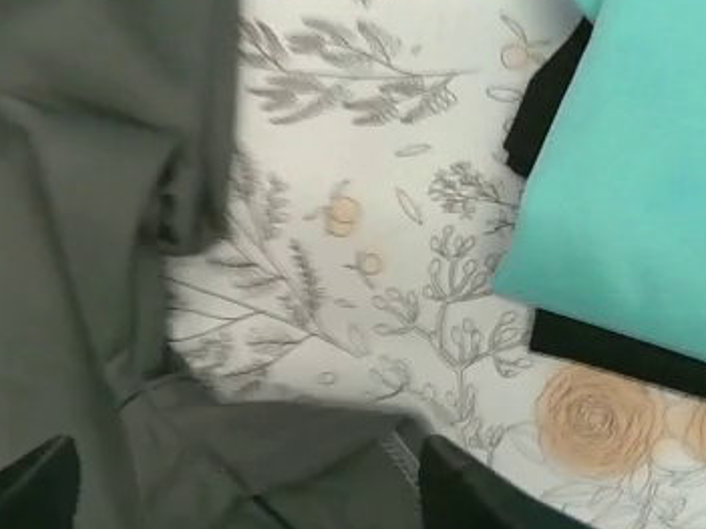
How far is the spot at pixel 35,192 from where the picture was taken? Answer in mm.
284 millimeters
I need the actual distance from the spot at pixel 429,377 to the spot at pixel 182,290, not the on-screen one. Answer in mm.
91 millimeters
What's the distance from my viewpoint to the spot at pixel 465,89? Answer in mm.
272 millimeters
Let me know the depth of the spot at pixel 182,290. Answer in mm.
277 millimeters
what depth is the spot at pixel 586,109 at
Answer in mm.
226 millimeters
